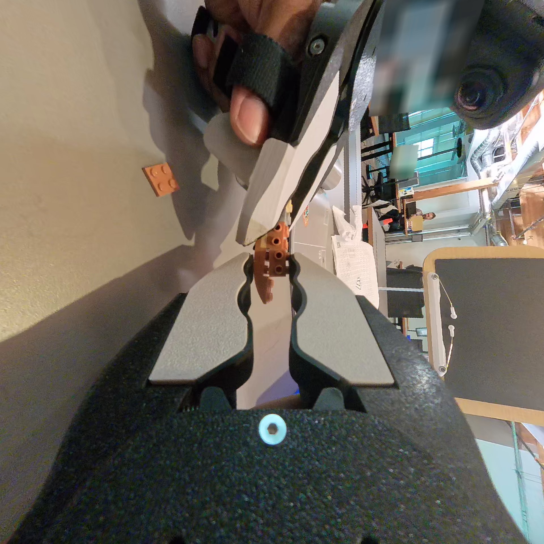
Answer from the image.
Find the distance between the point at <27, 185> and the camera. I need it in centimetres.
9.0cm
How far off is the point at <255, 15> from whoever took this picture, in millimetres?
109mm
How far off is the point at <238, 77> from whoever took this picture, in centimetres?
10.2cm
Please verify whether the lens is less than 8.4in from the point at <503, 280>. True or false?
False
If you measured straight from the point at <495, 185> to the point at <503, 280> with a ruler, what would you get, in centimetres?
649.3cm
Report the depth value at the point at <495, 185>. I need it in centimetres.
492.4cm
